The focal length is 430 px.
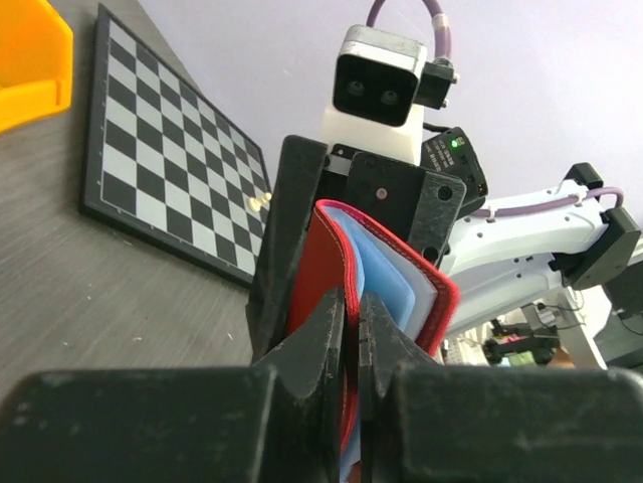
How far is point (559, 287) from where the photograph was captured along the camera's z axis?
473mm

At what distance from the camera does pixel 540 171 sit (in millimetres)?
760

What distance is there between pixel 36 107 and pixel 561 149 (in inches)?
29.82

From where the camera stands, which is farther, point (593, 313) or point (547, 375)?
point (593, 313)

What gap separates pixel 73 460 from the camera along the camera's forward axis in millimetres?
31

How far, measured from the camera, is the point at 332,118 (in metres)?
0.25

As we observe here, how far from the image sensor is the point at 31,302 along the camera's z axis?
1.026 ft

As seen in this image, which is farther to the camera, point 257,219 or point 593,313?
point 593,313

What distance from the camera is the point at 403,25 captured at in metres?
0.68

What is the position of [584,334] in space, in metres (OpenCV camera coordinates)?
(0.635, 0.225, 0.993)

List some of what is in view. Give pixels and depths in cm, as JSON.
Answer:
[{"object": "pale blue sleeves", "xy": [389, 282], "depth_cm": 14.3}]

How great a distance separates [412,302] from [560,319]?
3.493 ft

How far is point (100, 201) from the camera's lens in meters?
0.39

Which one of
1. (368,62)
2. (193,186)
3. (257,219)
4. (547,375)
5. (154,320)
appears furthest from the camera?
(257,219)

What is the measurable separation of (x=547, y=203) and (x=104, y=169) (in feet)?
1.35

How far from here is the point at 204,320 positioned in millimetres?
458

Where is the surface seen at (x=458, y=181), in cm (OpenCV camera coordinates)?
(7.0, -3.1, 21.6)

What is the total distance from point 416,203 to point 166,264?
0.31 metres
